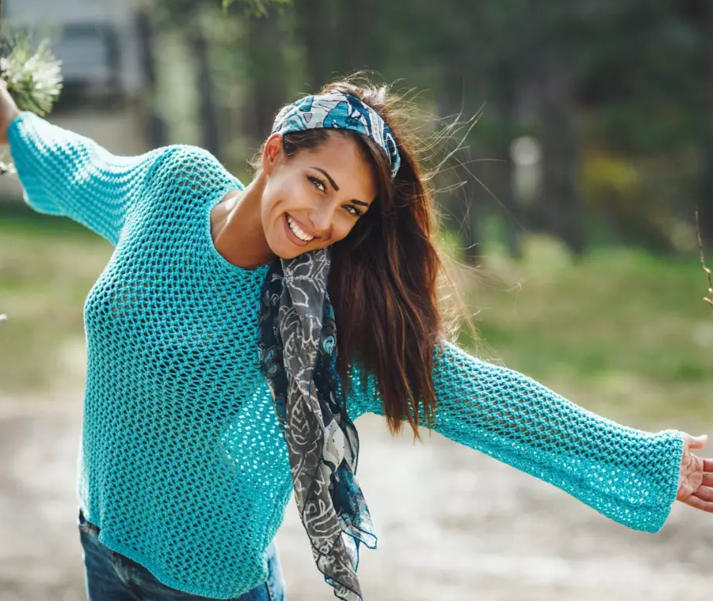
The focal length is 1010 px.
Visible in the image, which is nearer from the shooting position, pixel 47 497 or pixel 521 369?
pixel 47 497

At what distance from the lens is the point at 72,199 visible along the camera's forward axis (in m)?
2.55

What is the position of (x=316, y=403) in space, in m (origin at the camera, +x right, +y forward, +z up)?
(-0.08, 1.98, -0.20)

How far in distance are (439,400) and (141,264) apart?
0.69 meters

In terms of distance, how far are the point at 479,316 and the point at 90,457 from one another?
792 centimetres

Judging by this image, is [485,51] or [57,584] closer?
[57,584]

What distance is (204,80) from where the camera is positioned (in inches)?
688

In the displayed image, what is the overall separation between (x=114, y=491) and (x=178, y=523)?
156 millimetres

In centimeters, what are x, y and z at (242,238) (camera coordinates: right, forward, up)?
(-24, 211, 13)

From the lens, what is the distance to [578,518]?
209 inches

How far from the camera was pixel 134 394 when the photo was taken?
2.13m

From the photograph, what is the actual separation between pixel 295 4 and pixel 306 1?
121 millimetres

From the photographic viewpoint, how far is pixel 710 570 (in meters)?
4.52

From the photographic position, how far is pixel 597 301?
11.4 meters

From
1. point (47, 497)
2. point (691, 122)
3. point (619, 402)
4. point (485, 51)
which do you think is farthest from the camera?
point (691, 122)

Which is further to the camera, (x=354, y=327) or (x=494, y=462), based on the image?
(x=494, y=462)

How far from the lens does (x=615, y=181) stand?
18886 mm

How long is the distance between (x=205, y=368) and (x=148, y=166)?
542mm

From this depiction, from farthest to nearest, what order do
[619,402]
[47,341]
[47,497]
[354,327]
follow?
[47,341] → [619,402] → [47,497] → [354,327]

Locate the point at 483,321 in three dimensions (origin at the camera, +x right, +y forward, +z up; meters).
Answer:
(1.29, 10.30, -0.21)

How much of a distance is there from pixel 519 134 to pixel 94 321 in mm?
10048

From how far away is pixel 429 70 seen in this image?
13580 mm

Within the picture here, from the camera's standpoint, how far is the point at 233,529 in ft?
7.12
